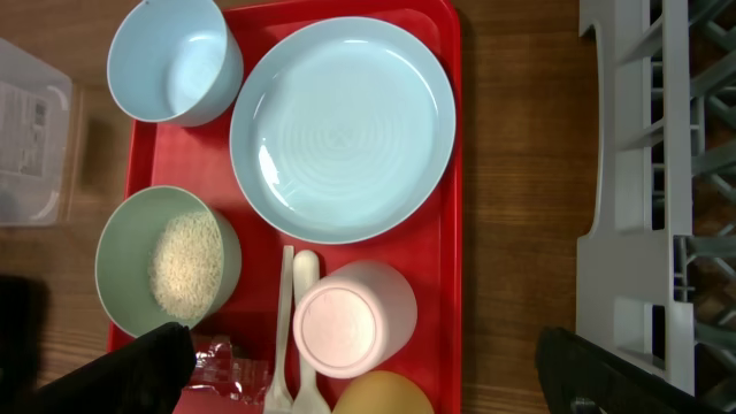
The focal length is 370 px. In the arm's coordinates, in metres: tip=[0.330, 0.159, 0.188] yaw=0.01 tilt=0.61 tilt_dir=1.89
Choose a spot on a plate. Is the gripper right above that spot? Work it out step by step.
Plate: at (343, 125)
Going straight down, the gripper lands at: (418, 290)
Error right in the image ≈ -0.061 m
Error up in the image ≈ 0.134 m
Image right, in the arm's axes = (cos(yaw), sin(yaw)) = (cos(0.01), sin(0.01)) = (1.000, 0.010)
Image up, in the arm's axes = (-sin(yaw), cos(yaw)) = (-0.010, 1.000)
Move = error right × image right + error up × image up = -0.061 × (1.000, 0.010) + 0.134 × (-0.010, 1.000) = (-0.062, 0.133) m
Goal = tip + move = (0.330, 0.159) + (-0.062, 0.133) = (0.268, 0.292) m
Length of the move = √((-0.062)² + 0.133²) = 0.147 m
Lined up (within 0.02 m)? 0.147 ≥ 0.02, so no
